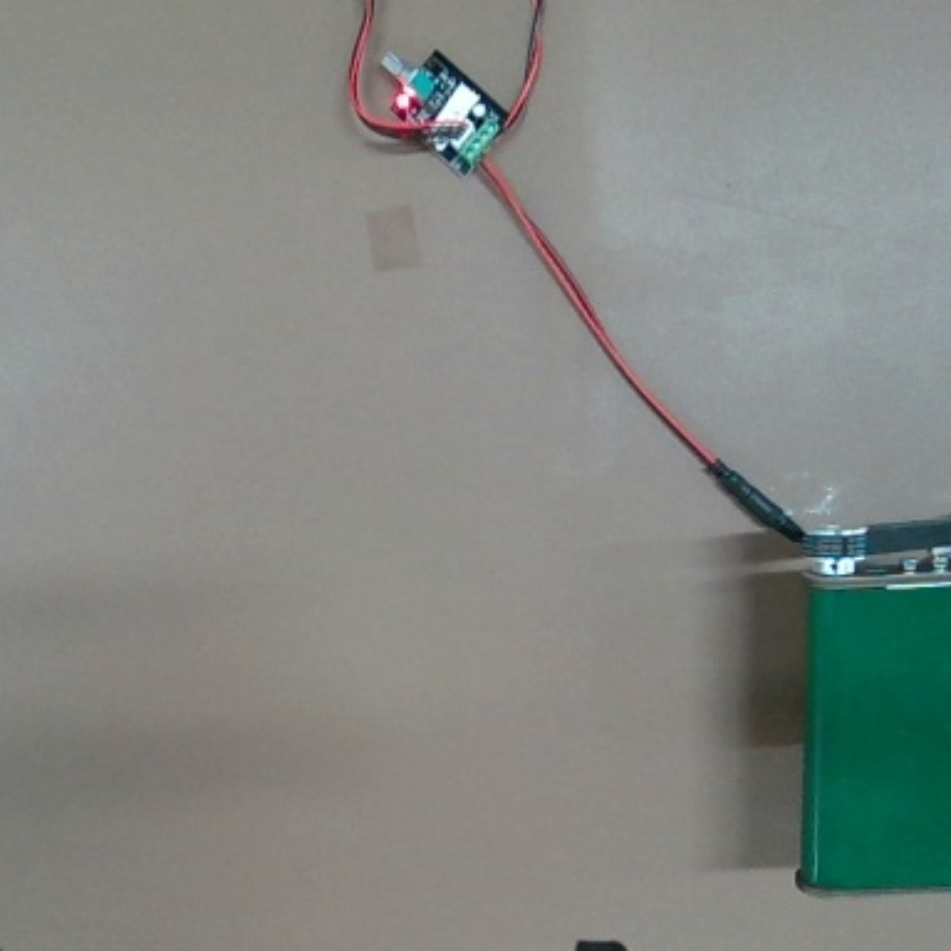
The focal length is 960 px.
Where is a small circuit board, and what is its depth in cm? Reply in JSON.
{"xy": [434, 92], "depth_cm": 46.3}
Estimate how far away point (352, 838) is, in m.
0.545
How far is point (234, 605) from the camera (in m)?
0.523
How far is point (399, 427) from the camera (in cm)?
50.0
